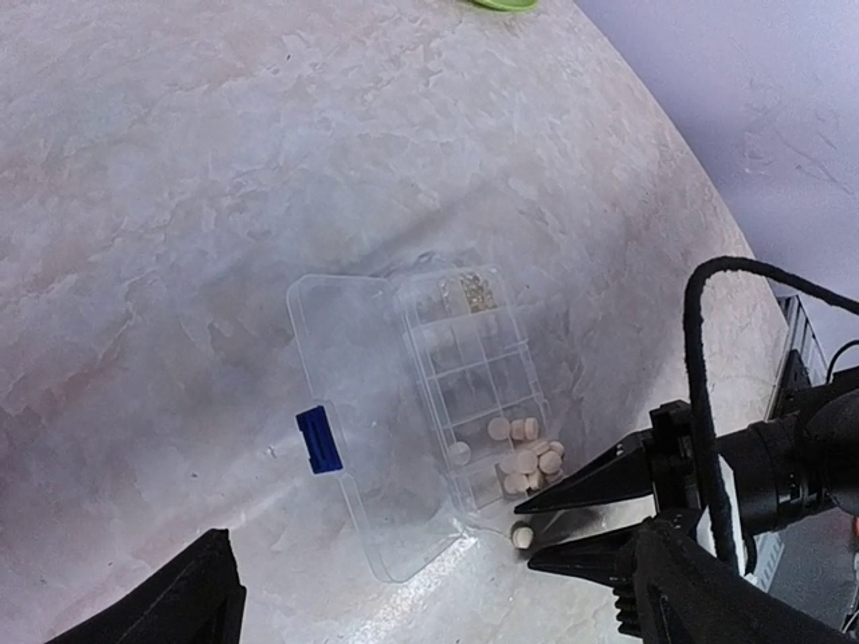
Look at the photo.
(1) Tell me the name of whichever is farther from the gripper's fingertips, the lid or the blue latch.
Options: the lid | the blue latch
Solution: the lid
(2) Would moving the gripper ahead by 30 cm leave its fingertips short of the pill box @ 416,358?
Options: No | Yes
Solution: No
